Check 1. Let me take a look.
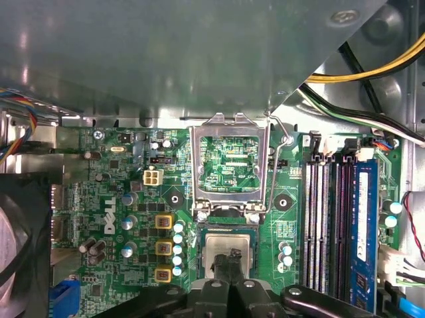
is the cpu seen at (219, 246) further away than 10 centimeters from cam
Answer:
Yes
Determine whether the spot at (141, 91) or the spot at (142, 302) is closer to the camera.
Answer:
spot at (142, 302)
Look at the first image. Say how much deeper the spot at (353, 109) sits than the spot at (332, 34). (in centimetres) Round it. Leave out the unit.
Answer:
13
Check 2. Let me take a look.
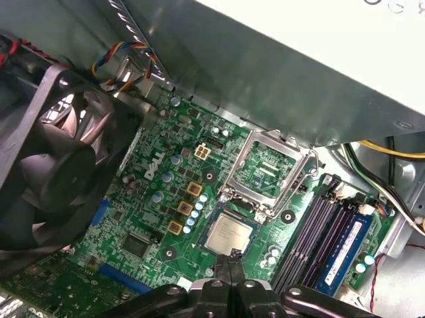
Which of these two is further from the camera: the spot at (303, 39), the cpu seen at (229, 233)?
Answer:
cpu seen at (229, 233)
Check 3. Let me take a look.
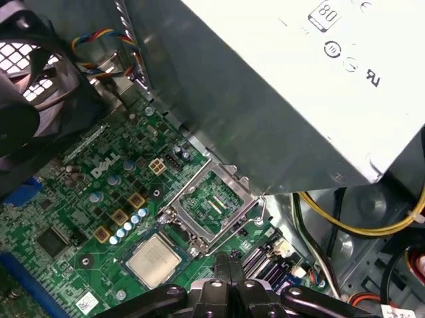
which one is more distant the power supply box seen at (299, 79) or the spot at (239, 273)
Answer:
spot at (239, 273)
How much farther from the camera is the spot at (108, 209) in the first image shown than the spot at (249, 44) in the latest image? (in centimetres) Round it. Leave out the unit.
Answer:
10
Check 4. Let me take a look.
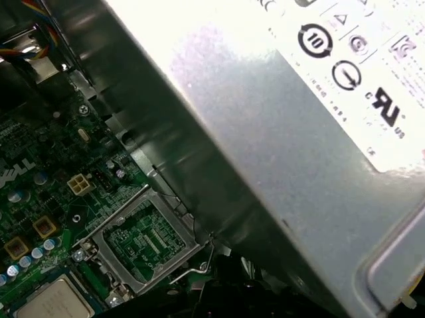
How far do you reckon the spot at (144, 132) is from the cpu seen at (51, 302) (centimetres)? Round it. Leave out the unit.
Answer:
12
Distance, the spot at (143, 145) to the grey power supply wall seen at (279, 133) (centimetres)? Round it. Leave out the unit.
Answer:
12
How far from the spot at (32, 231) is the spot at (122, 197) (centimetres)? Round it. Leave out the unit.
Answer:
6
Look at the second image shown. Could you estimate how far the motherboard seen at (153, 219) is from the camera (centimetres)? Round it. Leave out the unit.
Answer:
23
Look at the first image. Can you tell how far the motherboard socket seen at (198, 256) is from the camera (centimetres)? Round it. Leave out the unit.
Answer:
18
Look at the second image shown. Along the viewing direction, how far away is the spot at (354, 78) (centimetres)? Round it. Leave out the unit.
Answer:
8
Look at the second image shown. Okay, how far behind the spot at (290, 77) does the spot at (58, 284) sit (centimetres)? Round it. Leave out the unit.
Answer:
7
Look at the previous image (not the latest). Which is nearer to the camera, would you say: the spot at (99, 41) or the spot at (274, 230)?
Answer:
spot at (99, 41)
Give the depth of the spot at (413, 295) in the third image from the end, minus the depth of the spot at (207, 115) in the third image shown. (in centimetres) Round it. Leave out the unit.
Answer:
7
